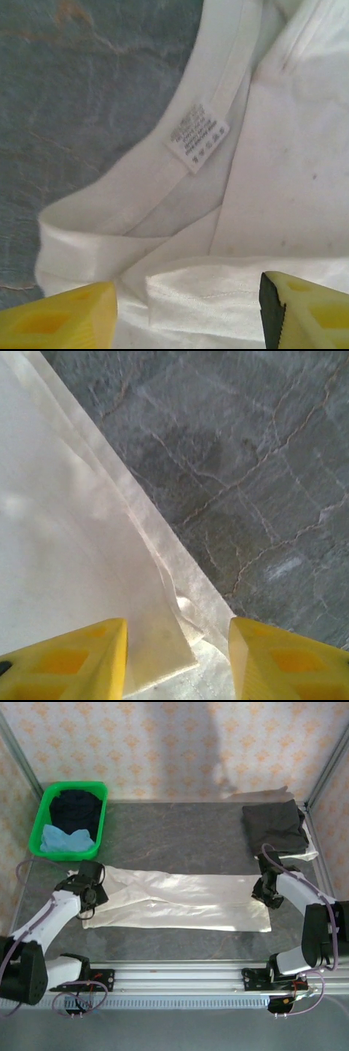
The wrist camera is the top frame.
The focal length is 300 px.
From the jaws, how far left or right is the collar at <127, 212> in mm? left: 30 mm
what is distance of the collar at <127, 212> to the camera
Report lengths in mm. around 148 mm
